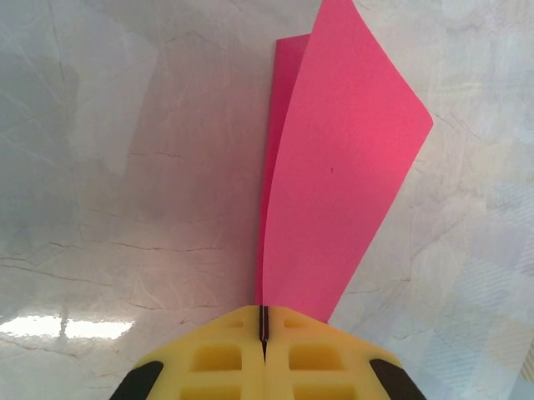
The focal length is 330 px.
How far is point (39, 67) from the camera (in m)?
0.088
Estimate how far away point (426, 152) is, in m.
0.208
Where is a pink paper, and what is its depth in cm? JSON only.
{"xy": [356, 127], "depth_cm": 16.6}
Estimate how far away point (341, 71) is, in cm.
15.1
